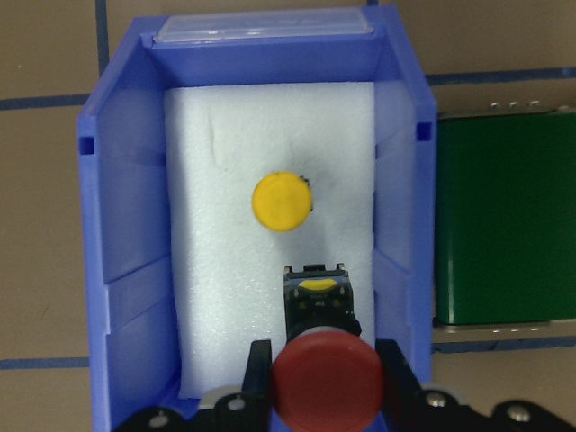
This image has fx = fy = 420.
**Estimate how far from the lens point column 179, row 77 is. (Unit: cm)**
~33.0 centimeters

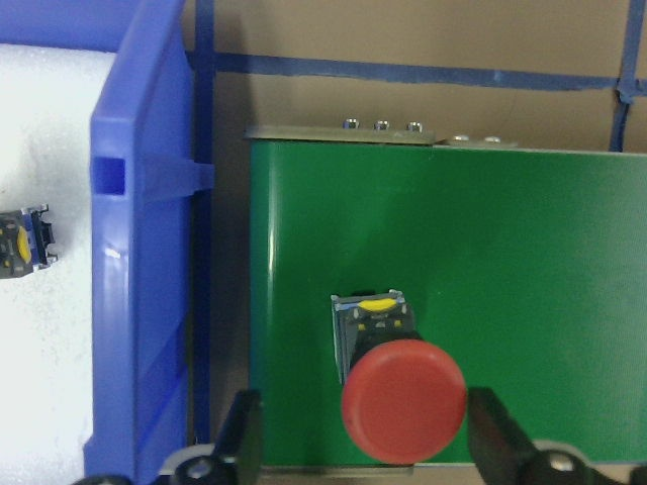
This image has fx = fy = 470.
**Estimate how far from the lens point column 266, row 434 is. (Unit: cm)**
~21.5 centimeters

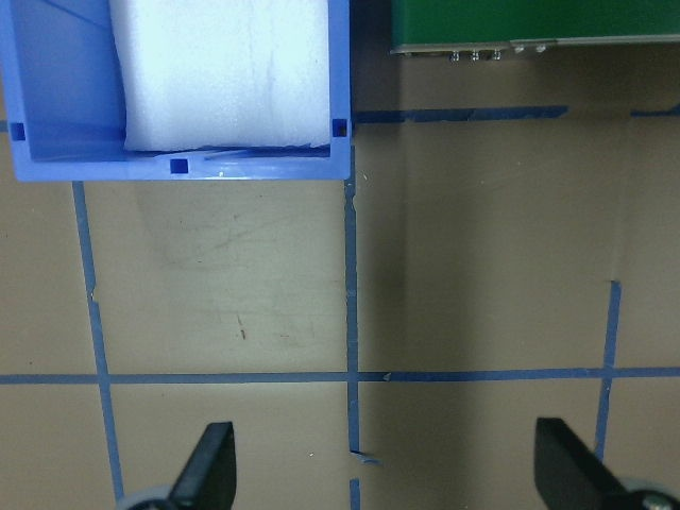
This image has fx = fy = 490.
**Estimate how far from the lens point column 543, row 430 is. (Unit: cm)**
~13.9 centimeters

